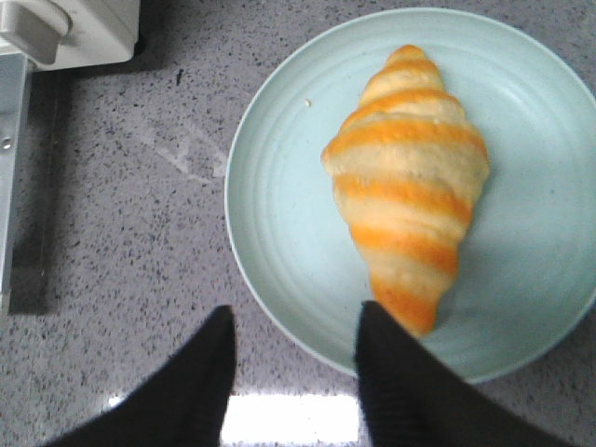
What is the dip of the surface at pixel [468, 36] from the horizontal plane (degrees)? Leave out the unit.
57
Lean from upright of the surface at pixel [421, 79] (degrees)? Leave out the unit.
66
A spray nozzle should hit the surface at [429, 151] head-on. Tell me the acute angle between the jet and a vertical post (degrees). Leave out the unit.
21
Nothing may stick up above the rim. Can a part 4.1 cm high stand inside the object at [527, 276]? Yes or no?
no
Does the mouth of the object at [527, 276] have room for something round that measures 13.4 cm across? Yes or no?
yes
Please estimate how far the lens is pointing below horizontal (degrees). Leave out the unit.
74
